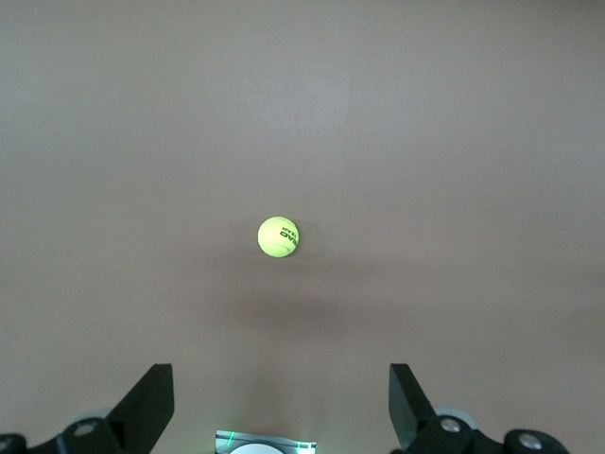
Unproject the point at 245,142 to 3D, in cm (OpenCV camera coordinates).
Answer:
(-9.9, -14.6, 60.2)

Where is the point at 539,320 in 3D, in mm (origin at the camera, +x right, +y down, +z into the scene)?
(405, 154, 629)

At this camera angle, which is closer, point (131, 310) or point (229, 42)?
point (229, 42)

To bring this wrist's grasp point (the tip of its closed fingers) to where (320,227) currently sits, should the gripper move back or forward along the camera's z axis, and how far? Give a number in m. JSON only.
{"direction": "forward", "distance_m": 0.456}

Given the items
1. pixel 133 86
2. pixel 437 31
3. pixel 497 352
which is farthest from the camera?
pixel 497 352

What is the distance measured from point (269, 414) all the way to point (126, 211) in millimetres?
455

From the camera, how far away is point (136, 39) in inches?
22.88

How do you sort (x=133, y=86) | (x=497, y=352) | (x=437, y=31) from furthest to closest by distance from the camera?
(x=497, y=352), (x=133, y=86), (x=437, y=31)

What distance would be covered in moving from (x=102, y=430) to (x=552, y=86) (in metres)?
0.697

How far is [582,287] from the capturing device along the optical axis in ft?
2.019

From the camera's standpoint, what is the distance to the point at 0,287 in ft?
2.190

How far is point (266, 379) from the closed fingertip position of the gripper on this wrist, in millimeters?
556

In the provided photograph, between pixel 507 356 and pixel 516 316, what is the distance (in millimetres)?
75

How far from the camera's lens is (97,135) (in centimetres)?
61.1

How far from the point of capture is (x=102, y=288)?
659mm

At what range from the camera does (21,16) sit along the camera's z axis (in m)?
0.584

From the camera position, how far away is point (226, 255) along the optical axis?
63.7 cm

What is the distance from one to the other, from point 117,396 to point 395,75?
76.4cm

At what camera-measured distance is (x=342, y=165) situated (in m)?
0.601

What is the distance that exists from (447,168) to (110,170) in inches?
22.22

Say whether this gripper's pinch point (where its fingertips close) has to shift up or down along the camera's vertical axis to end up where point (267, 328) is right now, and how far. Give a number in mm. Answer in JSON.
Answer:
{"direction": "down", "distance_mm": 112}

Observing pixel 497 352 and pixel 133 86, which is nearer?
pixel 133 86

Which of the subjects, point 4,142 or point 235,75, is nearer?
point 235,75

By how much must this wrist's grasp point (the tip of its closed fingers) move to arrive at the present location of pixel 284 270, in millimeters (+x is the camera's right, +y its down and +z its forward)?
(-27, 5, 472)

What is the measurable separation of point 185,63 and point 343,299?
0.469 metres

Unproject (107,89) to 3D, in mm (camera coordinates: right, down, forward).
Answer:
(-326, -233, 597)

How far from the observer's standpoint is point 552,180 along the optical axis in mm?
588
